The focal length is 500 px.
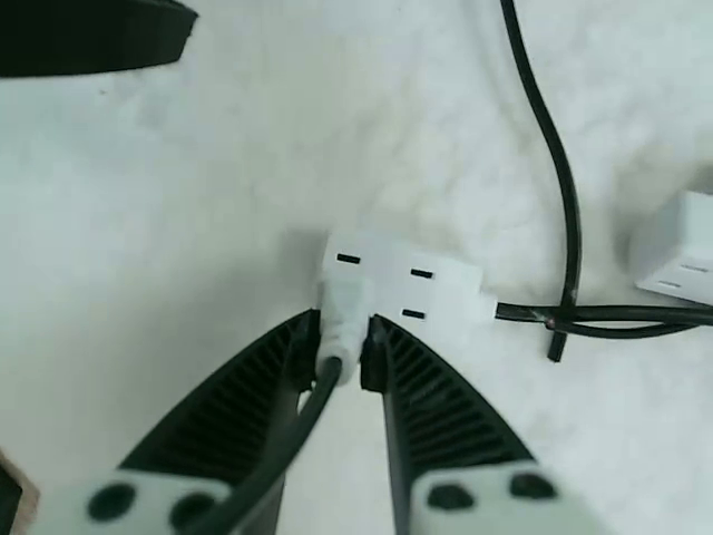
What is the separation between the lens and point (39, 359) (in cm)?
16.3

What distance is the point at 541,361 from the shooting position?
16.4 cm

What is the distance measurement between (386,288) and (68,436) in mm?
113

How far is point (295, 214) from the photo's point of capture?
165 millimetres

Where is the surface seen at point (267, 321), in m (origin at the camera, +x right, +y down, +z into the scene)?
(-0.033, 0.017, 0.164)

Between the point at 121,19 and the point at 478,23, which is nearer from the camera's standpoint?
the point at 121,19

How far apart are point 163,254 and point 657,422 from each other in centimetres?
17.0

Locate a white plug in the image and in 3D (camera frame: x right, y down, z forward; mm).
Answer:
(341, 307), at (-7, 11, 136)

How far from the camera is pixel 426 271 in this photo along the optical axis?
0.154 m

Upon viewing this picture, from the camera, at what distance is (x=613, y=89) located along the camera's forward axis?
16.7 cm

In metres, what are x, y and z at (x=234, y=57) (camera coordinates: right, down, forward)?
(-0.044, -0.070, 0.167)

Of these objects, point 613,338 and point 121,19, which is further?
point 613,338

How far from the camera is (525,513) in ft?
0.238

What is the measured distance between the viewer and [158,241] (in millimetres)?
165

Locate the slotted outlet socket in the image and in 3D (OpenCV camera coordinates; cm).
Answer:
[406, 283], at (1.2, 0.5, 15.4)

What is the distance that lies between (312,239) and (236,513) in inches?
4.05

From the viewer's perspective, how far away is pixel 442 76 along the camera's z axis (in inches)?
6.58

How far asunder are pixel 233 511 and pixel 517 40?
15.6cm
